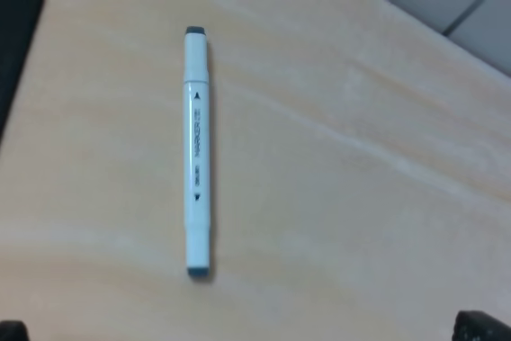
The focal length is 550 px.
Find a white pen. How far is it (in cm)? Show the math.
Position in the image: (196, 78)
Opposite edges: (195, 27), (198, 277)
Apparent size = sqrt((198 - 195)^2 + (277 - 27)^2) = 250 px
Real size: about 15.2 cm
Distance = focal length * real size / apparent size = 550 * 15.2 / 250 = 33.4 cm
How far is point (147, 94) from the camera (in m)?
0.33
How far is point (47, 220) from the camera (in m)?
0.31
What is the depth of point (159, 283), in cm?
31.5
